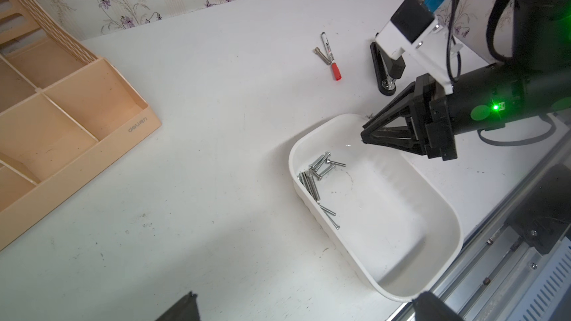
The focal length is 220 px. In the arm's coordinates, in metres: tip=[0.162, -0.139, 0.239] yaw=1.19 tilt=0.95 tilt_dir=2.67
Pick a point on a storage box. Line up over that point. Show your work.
Storage box: at (72, 116)
Going straight down, the gripper lands at: (289, 300)
Offset right in the picture ≈ -0.318 m
Offset up in the picture ≈ 0.222 m
Picture right, in the arm's axes = (cos(yaw), sin(yaw)) = (cos(1.19), sin(1.19)) = (0.372, 0.928)
Picture up, in the arm's axes = (-sin(yaw), cos(yaw)) = (-0.928, 0.372)
Move = offset right * picture right + offset up * picture up = -0.318 * (0.372, 0.928) + 0.222 * (-0.928, 0.372) = (-0.324, -0.213) m
Target = tip + move = (0.162, -0.139) + (-0.324, -0.213) = (-0.162, -0.352) m
Length of the move = sqrt((-0.324)^2 + (-0.213)^2) = 0.388 m
Lined up to begin with (within 0.02 m)? 0.388 >= 0.02, so no
